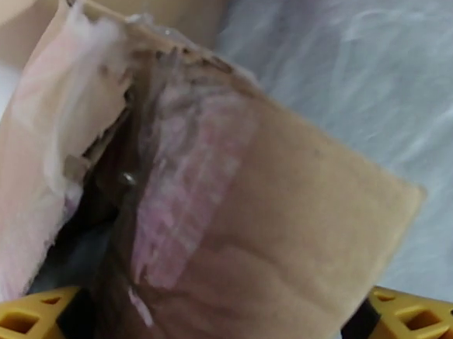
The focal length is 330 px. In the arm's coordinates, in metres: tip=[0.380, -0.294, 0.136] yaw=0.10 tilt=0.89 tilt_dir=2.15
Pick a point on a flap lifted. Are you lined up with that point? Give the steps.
Flap lifted: pixel (251, 212)
Going straight down, the gripper lands at: (228, 305)
Offset right in the picture ≈ 0.020 m
Offset up in the picture ≈ 0.026 m
Picture right, in the arm's axes = (cos(yaw), sin(yaw)) = (cos(0.10), sin(0.10)) = (0.995, 0.100)
Picture up, in the arm's axes = (-sin(yaw), cos(yaw)) = (-0.100, 0.995)
Move = offset right × picture right + offset up × picture up = 0.020 × (0.995, 0.100) + 0.026 × (-0.100, 0.995) = (0.017, 0.028) m
Target = tip + move = (0.380, -0.294) + (0.017, 0.028) = (0.397, -0.266) m
Distance to move = √(0.017² + 0.028²) = 0.033 m
Lined up (within 0.02 m)? 0.033 ≥ 0.02, so no
